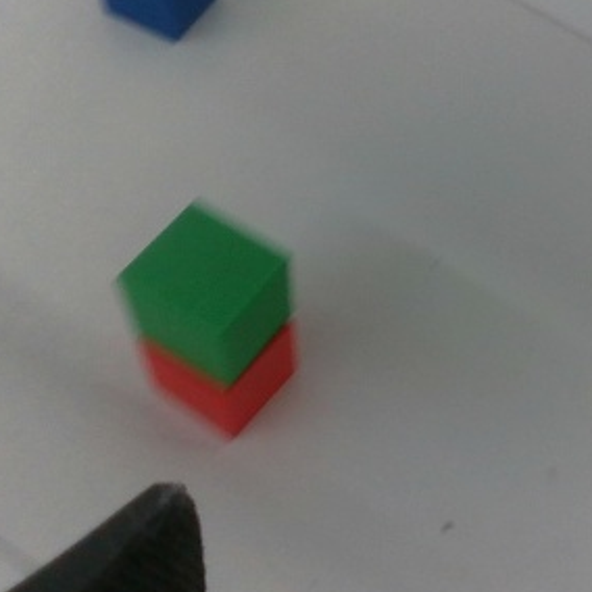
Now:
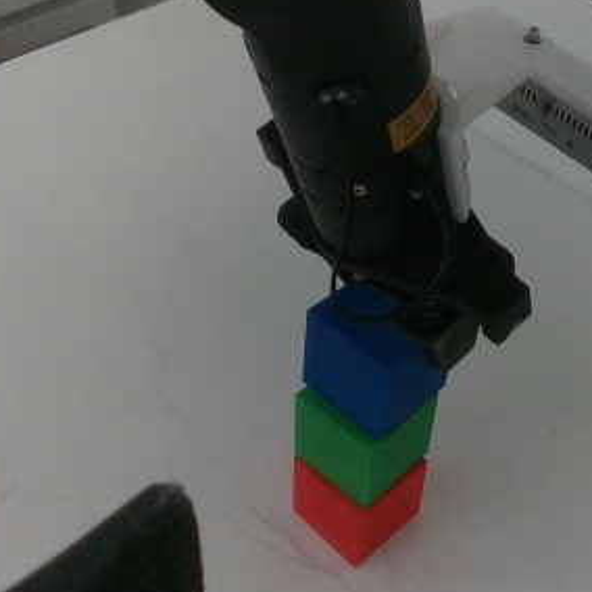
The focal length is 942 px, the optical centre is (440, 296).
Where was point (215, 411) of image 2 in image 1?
[52, 280]
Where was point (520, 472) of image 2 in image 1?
[405, 307]
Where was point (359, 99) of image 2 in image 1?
moved
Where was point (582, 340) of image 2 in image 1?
[465, 147]
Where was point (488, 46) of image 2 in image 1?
moved
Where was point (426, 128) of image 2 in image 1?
moved
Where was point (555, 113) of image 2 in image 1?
moved
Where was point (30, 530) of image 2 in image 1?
out of view
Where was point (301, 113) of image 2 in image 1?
moved
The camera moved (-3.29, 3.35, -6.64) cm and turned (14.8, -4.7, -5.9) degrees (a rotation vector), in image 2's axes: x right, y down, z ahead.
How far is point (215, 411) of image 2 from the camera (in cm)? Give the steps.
Same point in image 1: (52, 280)
Lens distortion: small
Corrected for the turn = (52, 280) rotated by (-14.8, 4.7, 5.9) degrees = (123, 488)
Shift in x = 123 - 215 = -92 px
Pixels from centre = 123 - 440 = -317 px
Depth = (focal length * move right - pixels from centre * move ahead) / shift = (942 * (-3.29) - (-317) * (-6.64)) / (-92) = (-3099.18 - 2104.88) / (-92) = -5204.06 / (-92) = 56.6 cm
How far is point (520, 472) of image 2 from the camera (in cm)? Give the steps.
Same point in image 1: (405, 307)
Lens distortion: small
Corrected for the turn = (405, 307) rotated by (-14.8, 4.7, 5.9) degrees = (469, 557)
Shift in y = 557 - 472 = 85 px
Pixels from centre = 557 - 296 = 261 px
Depth = (focal length * move down - pixels from centre * move ahead) / shift = (942 * 3.35 - 261 * (-6.64)) / 85 = (3155.7 - (-1733.04)) / 85 = 4888.74 / 85 = 57.5 cm
